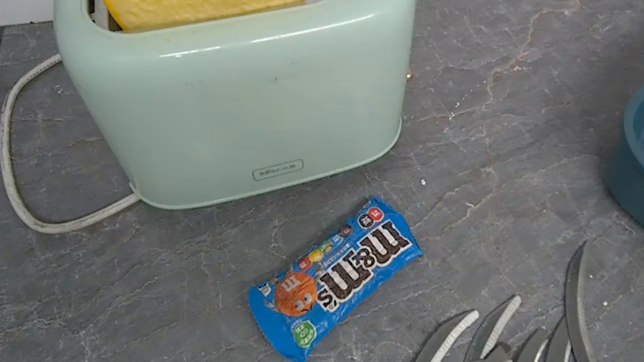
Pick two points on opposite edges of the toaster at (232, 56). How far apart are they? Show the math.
Actual span: about 20.4 cm
Edges: (77, 87), (412, 22)
Span in pixels = sqrt((412 - 77)^2 + (87 - 22)^2) = 341 px
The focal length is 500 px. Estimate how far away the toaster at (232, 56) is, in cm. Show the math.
Distance from the camera = focal length * actual span / span in pixels = 500 * 20.4 / 341 = 29.9 cm
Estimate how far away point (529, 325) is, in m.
0.367
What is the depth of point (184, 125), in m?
0.314
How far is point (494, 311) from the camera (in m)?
0.370
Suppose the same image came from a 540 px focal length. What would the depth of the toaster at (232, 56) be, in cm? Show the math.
Distance from the camera = focal length * actual span / span in pixels = 540 * 20.4 / 341 = 32.3 cm
